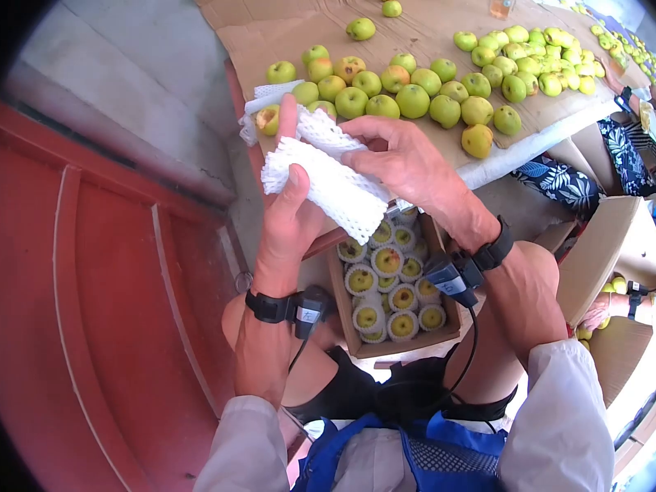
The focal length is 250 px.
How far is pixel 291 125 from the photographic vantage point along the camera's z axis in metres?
0.226

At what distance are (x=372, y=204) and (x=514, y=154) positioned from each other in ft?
1.246

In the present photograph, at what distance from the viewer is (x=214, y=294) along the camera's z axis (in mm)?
693

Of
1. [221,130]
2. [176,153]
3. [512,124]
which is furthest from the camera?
[221,130]

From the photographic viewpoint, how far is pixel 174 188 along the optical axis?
70.0 centimetres

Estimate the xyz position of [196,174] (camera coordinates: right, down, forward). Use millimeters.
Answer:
(-433, -235, 722)

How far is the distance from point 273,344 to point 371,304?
352 millimetres

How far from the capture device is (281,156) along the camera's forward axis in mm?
212

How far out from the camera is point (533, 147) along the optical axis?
356 millimetres

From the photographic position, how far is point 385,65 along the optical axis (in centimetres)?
47.3

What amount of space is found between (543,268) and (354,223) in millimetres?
265

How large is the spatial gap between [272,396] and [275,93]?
1.949 feet

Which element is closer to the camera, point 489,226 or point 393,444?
point 489,226

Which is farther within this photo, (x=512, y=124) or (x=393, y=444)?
(x=512, y=124)

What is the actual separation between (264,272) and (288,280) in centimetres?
3.1

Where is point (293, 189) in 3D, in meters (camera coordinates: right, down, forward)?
(-0.030, -0.048, 0.213)

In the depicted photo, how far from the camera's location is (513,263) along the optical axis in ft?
0.672

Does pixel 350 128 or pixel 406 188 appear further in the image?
pixel 350 128

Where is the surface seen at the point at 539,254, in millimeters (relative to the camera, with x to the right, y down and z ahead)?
(288, 8, 255)

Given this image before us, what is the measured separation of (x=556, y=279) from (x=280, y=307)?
388mm

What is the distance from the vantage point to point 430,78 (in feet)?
1.257

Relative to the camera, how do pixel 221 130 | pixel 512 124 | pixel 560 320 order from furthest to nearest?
pixel 221 130, pixel 512 124, pixel 560 320

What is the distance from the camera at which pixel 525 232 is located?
0.673m
